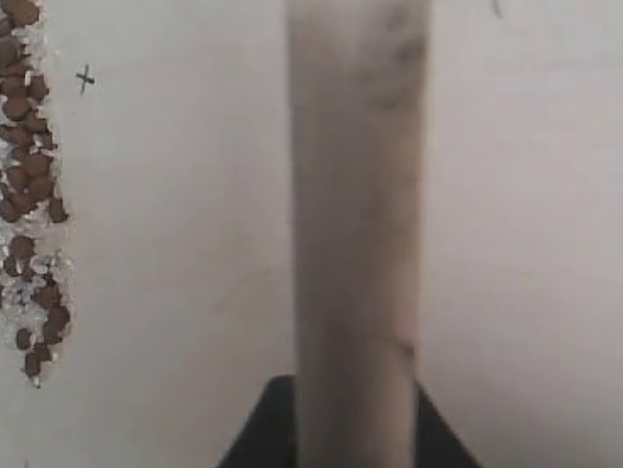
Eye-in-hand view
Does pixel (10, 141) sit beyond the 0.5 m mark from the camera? No
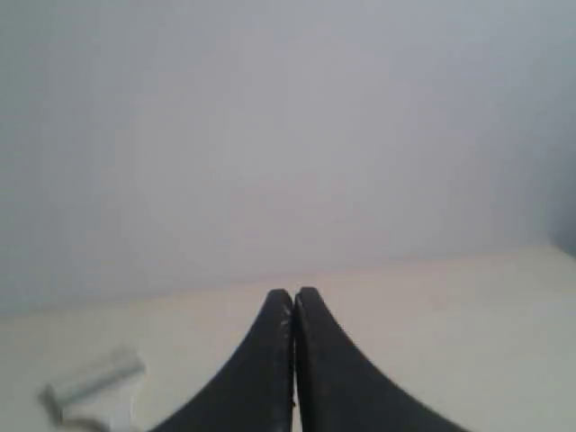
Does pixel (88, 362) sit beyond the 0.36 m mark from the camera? Yes
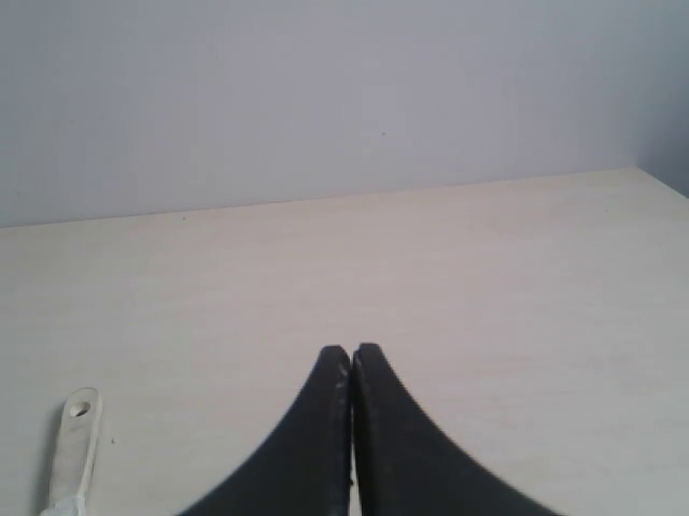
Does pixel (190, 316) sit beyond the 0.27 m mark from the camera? Yes
